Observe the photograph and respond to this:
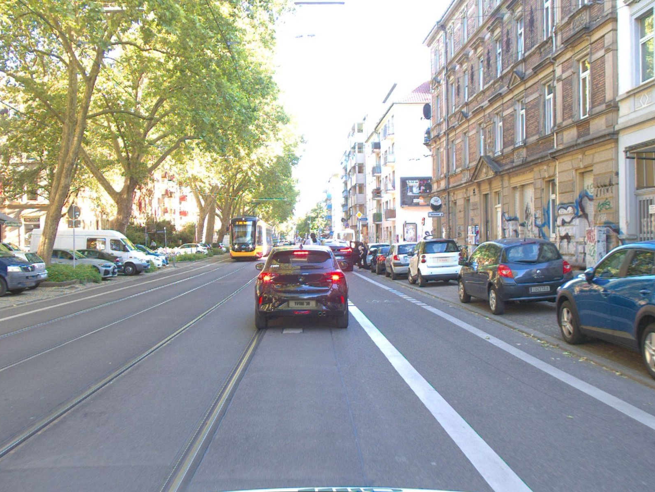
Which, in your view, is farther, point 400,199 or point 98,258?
point 400,199

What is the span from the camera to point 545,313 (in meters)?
13.6

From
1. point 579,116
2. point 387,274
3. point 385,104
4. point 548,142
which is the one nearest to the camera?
point 579,116

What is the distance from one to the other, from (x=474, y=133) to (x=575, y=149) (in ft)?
46.3

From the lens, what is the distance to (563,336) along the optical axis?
10675mm

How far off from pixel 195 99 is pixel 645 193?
63.9ft

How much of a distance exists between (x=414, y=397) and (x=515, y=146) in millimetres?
26279

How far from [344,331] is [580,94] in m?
16.9

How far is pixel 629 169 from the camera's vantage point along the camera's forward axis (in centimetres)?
2077

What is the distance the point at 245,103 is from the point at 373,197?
1648 inches

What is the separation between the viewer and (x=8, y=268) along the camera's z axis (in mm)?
22207

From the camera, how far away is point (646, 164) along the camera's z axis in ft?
66.1

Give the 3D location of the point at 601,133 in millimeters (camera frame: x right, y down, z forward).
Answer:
(9153, -3580, 22192)

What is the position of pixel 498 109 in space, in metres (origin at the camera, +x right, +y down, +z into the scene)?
(8.65, -6.58, 33.58)

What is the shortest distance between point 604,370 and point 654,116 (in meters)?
13.0

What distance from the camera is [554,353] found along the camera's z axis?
31.7ft

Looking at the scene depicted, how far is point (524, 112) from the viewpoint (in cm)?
3032

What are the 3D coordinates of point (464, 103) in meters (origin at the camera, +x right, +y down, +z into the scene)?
(8.37, -8.32, 40.51)

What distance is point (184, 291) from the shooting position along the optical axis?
69.0 ft

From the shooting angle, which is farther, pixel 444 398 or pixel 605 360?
pixel 605 360

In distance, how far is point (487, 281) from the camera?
14181mm

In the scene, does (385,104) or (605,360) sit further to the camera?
(385,104)

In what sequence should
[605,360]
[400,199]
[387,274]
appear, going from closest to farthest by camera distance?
1. [605,360]
2. [387,274]
3. [400,199]
